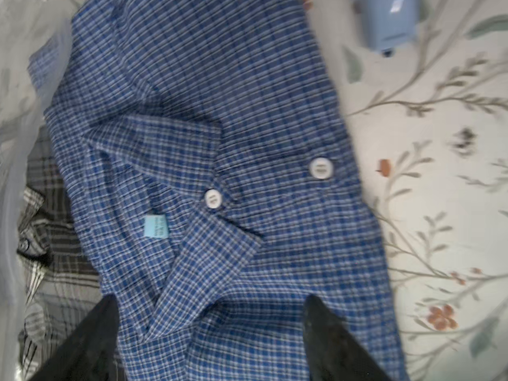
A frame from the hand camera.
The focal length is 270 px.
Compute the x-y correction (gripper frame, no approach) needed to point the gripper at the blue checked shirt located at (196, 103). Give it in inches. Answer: It's 0.6 in left and 1.2 in up in the gripper's frame.
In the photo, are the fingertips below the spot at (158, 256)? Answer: Yes.
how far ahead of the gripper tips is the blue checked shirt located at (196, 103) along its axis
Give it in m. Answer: Close to 0.136 m.
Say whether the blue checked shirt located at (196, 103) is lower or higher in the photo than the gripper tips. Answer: The blue checked shirt located at (196, 103) is higher in the photo.
